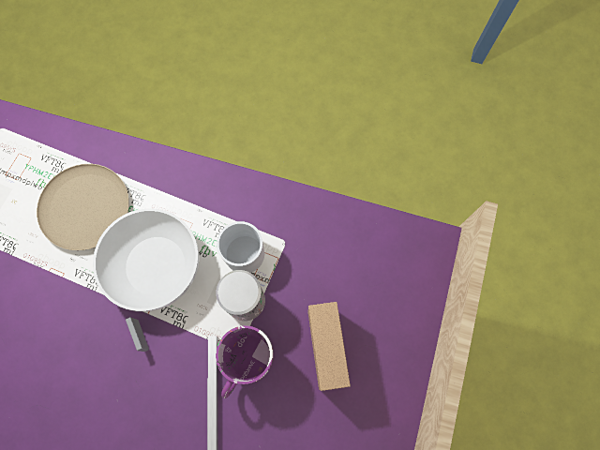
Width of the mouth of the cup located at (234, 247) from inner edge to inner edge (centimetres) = 7.3 centimetres
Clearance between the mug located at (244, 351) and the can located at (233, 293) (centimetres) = 1.8 centimetres
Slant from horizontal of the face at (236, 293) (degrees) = 0 deg
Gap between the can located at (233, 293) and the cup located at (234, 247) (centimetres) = 1.2 centimetres
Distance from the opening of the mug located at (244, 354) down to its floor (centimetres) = 9.8 centimetres
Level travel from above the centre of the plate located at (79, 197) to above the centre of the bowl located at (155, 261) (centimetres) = 18.5 centimetres
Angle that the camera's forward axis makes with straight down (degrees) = 17 deg
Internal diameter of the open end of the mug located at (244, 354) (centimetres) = 8.3 centimetres
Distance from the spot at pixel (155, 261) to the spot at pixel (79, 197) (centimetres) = 20.6 centimetres
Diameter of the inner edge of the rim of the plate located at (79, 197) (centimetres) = 17.3 centimetres
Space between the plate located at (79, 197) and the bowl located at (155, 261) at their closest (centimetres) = 1.9 centimetres
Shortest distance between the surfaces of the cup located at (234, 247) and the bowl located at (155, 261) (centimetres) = 3.6 centimetres
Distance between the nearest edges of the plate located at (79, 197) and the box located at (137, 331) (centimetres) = 15.7 centimetres
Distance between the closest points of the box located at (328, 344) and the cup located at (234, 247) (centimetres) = 12.2 centimetres
